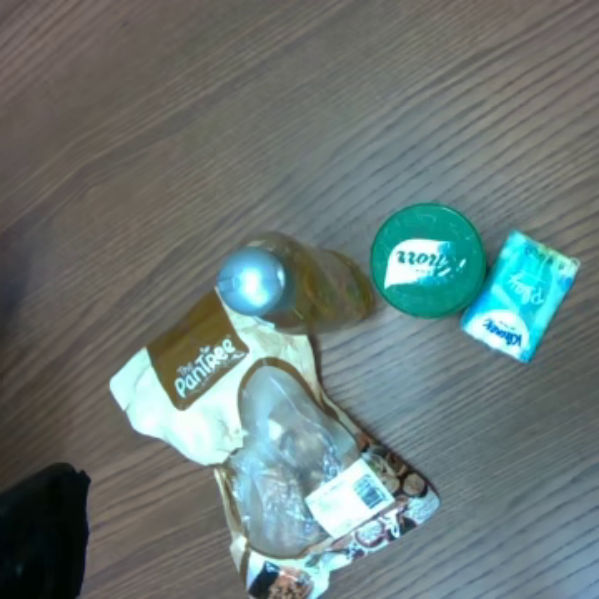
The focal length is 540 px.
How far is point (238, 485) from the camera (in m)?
0.388
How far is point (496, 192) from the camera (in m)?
0.380
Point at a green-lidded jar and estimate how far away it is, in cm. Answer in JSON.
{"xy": [430, 260], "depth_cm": 29.9}
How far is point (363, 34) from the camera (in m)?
0.399
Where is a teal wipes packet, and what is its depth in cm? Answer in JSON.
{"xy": [506, 318], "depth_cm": 35.2}
